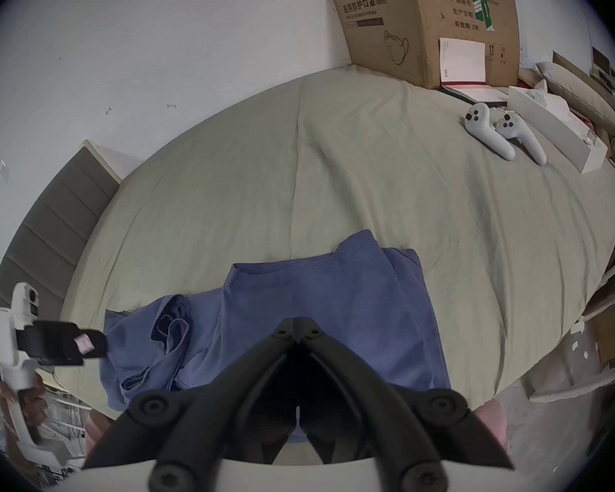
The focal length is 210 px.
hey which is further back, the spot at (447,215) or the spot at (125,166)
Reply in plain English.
The spot at (125,166) sits farther back.

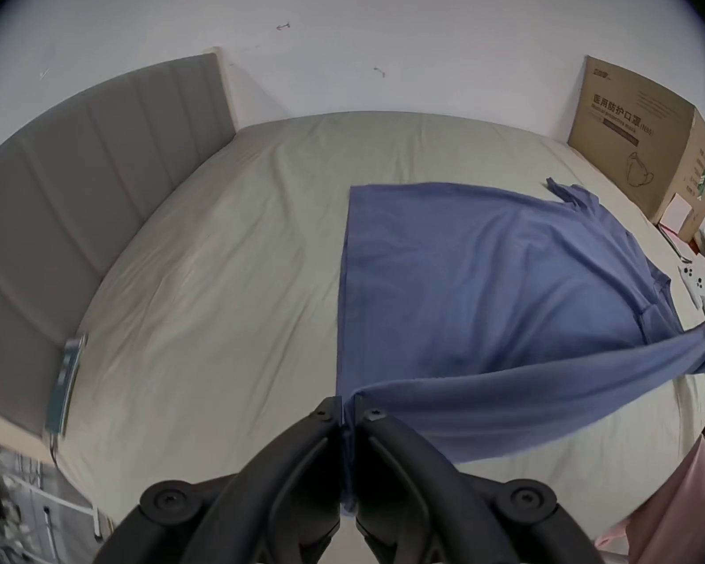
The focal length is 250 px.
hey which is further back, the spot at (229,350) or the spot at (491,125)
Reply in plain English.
The spot at (491,125) sits farther back.

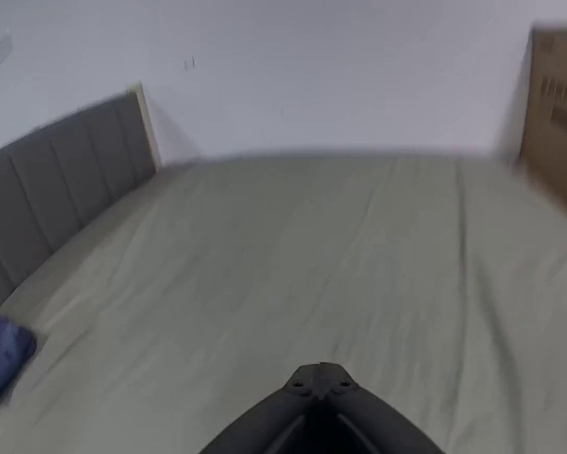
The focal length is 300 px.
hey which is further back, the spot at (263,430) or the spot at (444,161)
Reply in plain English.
The spot at (444,161) sits farther back.

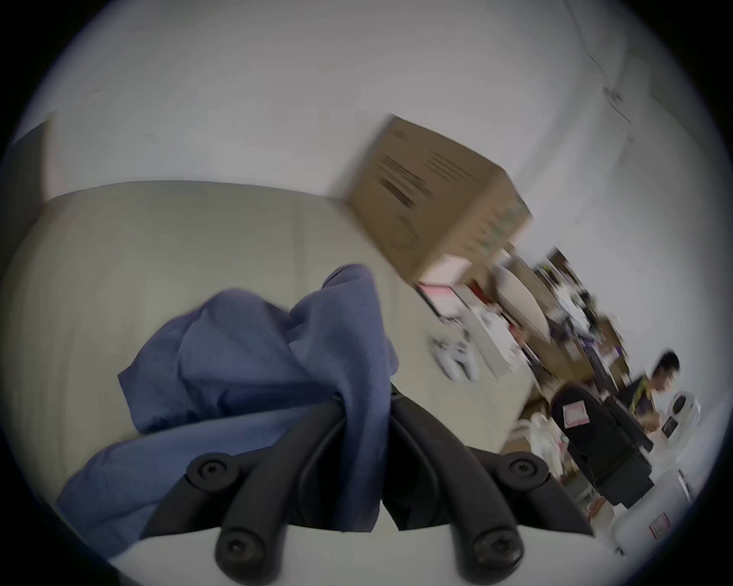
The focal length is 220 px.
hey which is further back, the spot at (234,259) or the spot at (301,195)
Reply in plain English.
The spot at (301,195) sits farther back.

